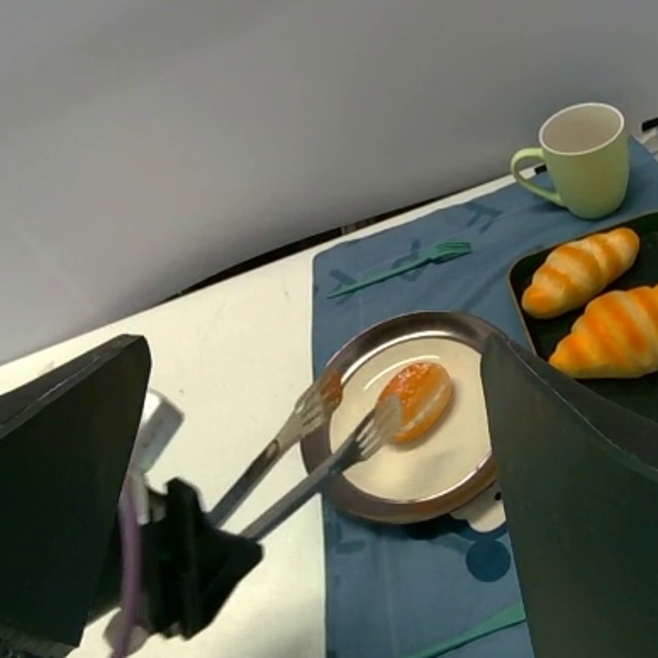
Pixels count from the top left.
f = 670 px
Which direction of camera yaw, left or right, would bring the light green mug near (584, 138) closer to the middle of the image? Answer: right
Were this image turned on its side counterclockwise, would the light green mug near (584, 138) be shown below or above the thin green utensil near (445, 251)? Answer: above
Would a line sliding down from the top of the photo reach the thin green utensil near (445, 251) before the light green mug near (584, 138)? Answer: no
